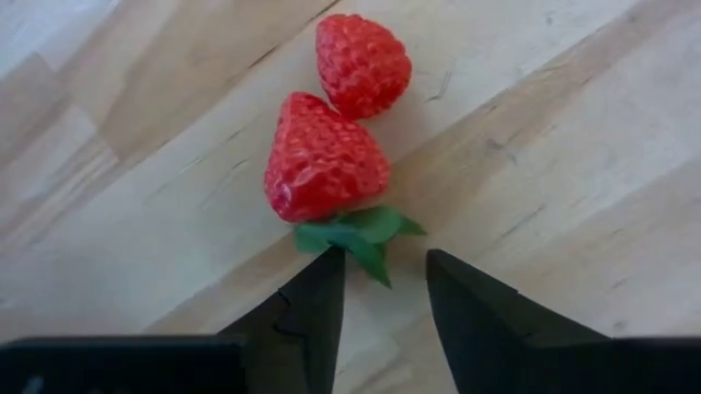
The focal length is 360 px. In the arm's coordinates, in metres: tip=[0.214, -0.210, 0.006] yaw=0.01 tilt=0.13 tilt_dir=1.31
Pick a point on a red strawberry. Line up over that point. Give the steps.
Red strawberry: pixel (364, 64)
Spot straight below the gripper: (386, 262)
Gap right in the image: about -0.007 m
Gap up in the image: about 0.056 m
Image right, in the arm's axes = (cos(yaw), sin(yaw)) = (cos(0.01), sin(0.01)) = (1.000, 0.010)
Image up, in the arm's axes = (-sin(yaw), cos(yaw)) = (-0.010, 1.000)
Move = gap right * image right + gap up * image up = -0.007 * (1.000, 0.010) + 0.056 * (-0.010, 1.000) = (-0.008, 0.056) m
Target = tip + move = (0.214, -0.210) + (-0.008, 0.056) = (0.206, -0.154) m
Length of the move = sqrt((-0.008)^2 + 0.056^2) = 0.057 m
Lined up to begin with (within 0.02 m)? 0.057 >= 0.02, so no
